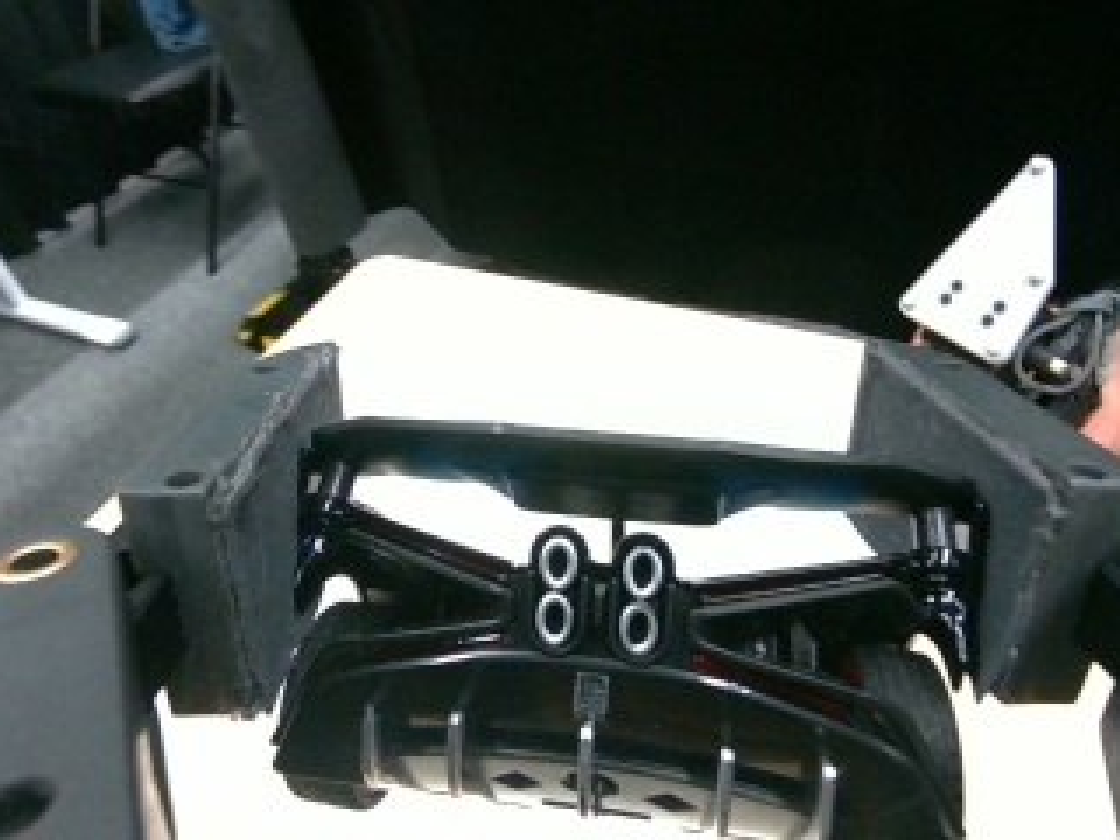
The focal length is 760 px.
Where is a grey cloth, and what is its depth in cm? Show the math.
Location: (337, 201)
Opposite edges: (248, 132), (323, 102)
Apparent size = √((323 − 248)² + (132 − 102)²) = 81 px
Actual size ≈ 14.8 cm
Depth = focal length × actual size / apparent size = 760 × 14.8 / 81 = 138.9 cm
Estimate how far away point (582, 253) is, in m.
1.338
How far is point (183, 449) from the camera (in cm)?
8.0
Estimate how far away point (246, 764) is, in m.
0.343
